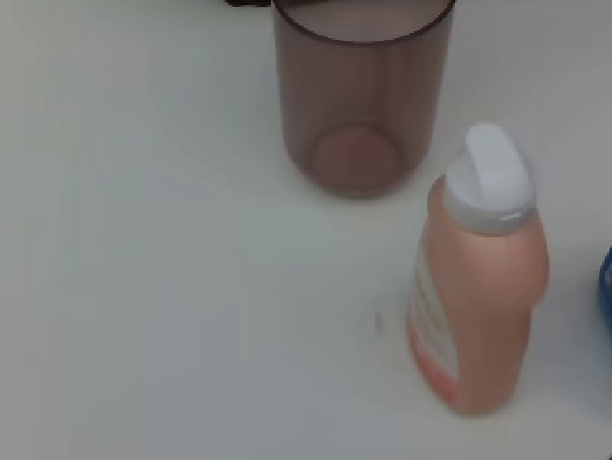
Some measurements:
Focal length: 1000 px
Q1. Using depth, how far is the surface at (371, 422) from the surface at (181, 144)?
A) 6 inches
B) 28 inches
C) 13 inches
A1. A)

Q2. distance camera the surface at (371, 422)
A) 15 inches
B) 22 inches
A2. A)

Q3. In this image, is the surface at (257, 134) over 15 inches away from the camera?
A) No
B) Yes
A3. B)

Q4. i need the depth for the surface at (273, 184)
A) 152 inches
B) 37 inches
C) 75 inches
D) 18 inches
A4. D)

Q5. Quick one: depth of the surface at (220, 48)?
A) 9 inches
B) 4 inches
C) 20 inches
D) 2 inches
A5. C)

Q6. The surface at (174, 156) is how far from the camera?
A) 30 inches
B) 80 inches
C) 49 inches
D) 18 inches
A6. D)

